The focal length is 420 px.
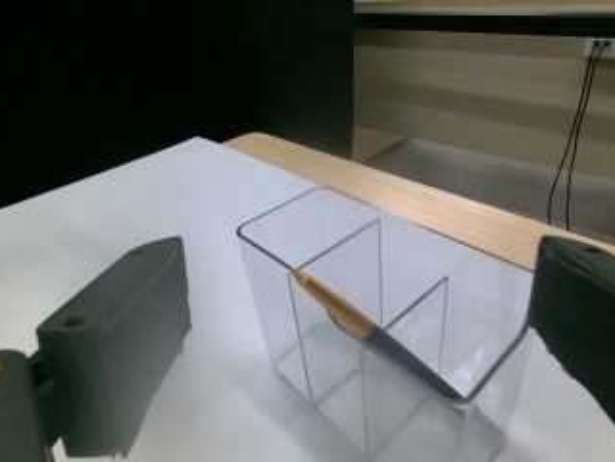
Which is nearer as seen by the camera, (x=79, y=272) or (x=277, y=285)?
(x=277, y=285)

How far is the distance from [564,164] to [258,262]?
4.525 feet

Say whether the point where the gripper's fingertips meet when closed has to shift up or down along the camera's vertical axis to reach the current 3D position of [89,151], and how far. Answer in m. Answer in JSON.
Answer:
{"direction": "up", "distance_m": 0.172}

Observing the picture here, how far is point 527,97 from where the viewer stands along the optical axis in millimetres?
1262

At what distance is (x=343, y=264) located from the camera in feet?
0.670

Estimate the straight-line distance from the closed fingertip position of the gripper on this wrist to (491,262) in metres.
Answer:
0.087

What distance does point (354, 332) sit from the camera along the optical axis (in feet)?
0.522

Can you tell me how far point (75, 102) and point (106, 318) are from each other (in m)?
0.907

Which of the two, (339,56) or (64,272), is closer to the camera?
(64,272)

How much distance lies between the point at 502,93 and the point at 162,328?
1470 mm

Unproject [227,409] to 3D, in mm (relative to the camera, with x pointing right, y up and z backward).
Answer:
(-46, -103, -241)

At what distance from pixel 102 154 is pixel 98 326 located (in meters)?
0.927

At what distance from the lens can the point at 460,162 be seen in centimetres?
186.1

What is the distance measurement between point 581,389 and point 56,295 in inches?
14.93

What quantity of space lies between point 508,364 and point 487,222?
0.948ft

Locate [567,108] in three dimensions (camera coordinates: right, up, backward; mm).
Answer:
(766, 359, -1194)

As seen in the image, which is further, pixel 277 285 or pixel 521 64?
pixel 521 64

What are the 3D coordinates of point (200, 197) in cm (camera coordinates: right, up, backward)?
(-11.8, 3.7, -46.6)

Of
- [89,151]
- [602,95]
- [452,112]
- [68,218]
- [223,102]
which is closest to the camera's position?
[68,218]

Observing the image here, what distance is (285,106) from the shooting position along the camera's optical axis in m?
1.152

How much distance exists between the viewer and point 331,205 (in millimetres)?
230

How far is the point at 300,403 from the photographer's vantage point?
240mm

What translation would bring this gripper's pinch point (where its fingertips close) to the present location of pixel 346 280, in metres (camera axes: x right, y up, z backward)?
(0.007, -0.017, -0.099)

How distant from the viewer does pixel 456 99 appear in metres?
1.442

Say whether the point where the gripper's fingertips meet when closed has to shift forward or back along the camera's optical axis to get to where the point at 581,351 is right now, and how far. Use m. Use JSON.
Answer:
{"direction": "back", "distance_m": 0.032}

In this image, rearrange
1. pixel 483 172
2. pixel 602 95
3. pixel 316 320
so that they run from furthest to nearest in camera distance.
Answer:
pixel 483 172 → pixel 602 95 → pixel 316 320

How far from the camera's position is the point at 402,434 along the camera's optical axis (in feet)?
0.561
